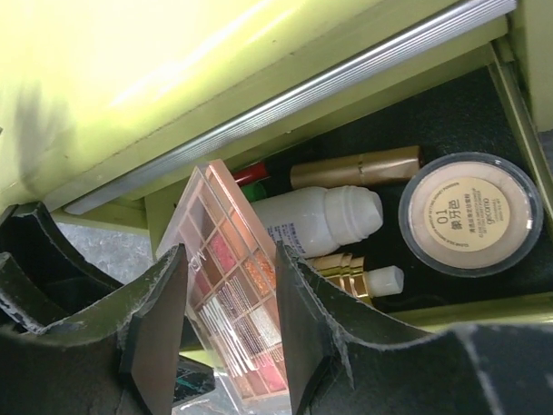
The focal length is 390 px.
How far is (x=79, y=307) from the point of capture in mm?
199

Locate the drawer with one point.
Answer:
(487, 310)

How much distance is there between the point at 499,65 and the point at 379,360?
0.182 m

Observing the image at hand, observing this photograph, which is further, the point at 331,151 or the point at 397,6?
the point at 331,151

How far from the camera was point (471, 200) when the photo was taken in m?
0.204

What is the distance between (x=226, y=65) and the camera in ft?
0.408

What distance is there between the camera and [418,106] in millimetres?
249

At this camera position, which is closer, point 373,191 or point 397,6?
point 397,6

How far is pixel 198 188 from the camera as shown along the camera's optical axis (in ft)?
0.541

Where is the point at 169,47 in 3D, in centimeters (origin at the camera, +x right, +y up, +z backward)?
(-3.7, 5.4, -13.0)

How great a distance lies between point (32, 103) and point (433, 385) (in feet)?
0.655

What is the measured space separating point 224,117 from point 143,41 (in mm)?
42

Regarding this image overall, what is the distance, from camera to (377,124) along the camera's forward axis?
26.0 cm

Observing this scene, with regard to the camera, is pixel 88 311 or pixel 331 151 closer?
pixel 88 311

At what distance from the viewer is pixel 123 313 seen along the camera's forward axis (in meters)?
0.079

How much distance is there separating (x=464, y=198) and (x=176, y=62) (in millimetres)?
154

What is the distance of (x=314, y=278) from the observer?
0.108 meters

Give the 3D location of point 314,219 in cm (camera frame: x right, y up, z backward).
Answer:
(2.1, -0.7, -23.0)
